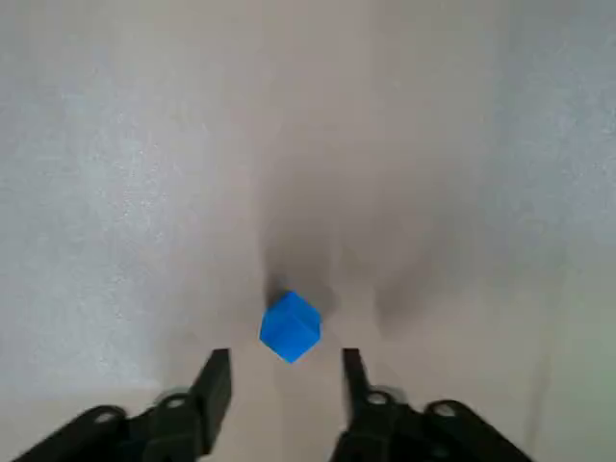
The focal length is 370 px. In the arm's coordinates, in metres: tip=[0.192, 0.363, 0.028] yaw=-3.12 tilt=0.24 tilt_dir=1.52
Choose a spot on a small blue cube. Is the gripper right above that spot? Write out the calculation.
Small blue cube: at (292, 322)
Where the gripper would land: (289, 353)
Gap right in the picture ~ 0.001 m
Gap up in the picture ~ 0.015 m
Picture right, in the arm's axes = (cos(yaw), sin(yaw)) = (cos(-3.12), sin(-3.12)) = (-1.000, -0.022)
Picture up, in the arm's axes = (-sin(yaw), cos(yaw)) = (0.022, -1.000)
Move = gap right * picture right + gap up * picture up = 0.001 * (-1.000, -0.022) + 0.015 * (0.022, -1.000) = (-0.001, -0.015) m
Goal = tip + move = (0.192, 0.363) + (-0.001, -0.015) = (0.191, 0.348) m
Distance to move = sqrt((-0.001)**2 + (-0.015)**2) = 0.015 m
Lined up (within 0.02 m)? 0.015 < 0.02, so yes
